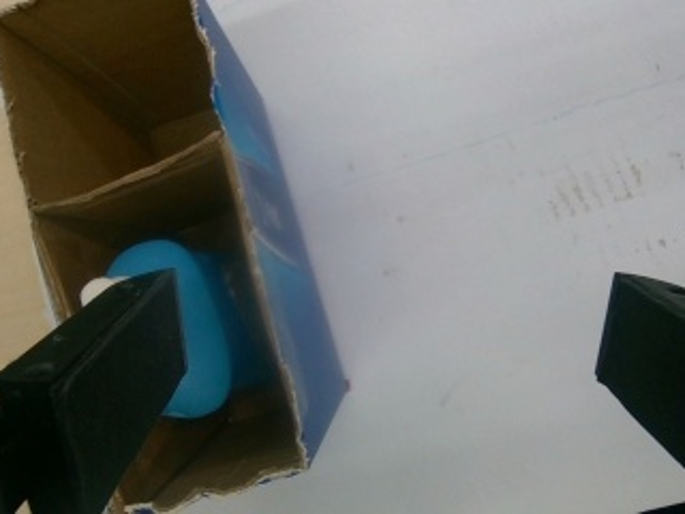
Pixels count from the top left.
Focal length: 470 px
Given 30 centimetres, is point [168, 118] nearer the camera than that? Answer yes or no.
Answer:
no
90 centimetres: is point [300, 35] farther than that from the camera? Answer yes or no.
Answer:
no
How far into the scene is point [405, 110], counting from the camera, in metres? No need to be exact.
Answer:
approx. 0.39 metres
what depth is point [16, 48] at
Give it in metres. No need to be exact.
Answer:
approx. 0.23 metres
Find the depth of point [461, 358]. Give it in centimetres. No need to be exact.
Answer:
approx. 37 centimetres
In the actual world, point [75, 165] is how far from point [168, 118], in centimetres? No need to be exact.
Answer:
approx. 12 centimetres
